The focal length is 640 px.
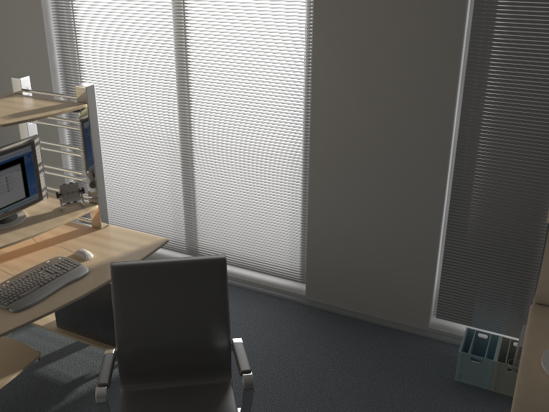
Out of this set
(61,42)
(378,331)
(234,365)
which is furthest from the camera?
(61,42)

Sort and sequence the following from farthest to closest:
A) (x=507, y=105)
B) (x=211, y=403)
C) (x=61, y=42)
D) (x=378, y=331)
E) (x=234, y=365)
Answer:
1. (x=61, y=42)
2. (x=378, y=331)
3. (x=234, y=365)
4. (x=507, y=105)
5. (x=211, y=403)

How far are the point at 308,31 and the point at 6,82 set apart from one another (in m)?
2.47

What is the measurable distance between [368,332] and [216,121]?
1.64 meters

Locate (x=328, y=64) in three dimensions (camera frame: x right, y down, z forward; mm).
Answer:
(301, -796, 3570)

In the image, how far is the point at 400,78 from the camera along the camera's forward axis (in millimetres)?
3432

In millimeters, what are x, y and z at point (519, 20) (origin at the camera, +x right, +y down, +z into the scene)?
(1196, -907, 3151)

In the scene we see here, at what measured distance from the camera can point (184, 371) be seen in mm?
2763

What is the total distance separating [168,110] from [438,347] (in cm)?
227

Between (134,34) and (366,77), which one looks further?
(134,34)

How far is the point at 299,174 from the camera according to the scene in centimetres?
399

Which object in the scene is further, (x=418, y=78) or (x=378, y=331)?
(x=378, y=331)

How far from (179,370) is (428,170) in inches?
69.0

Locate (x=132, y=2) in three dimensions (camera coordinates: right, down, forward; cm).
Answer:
(-95, -136, 417)

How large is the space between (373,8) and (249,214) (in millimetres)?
1591

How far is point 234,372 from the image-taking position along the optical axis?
362cm

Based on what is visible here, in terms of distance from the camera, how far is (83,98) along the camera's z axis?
10.8 feet

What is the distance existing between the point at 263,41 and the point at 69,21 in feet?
4.89

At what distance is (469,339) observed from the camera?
12.3 ft

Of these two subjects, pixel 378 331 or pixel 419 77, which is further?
pixel 378 331

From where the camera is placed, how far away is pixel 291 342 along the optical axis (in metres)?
3.88

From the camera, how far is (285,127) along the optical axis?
392cm

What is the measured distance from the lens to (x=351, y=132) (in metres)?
3.67
